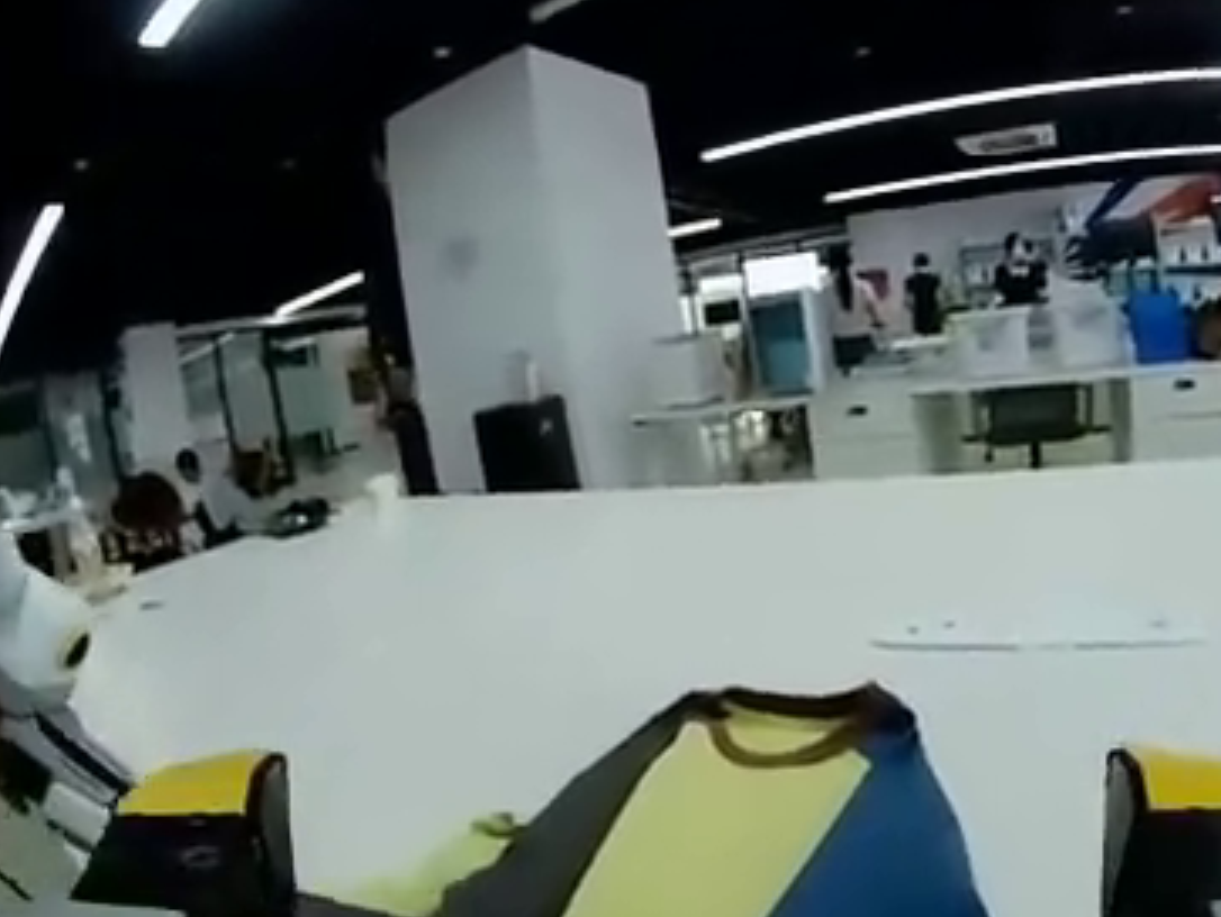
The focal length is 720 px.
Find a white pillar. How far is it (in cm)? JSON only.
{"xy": [527, 197], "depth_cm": 300.6}
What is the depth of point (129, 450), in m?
5.57
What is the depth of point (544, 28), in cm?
301.8
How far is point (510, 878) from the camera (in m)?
0.34
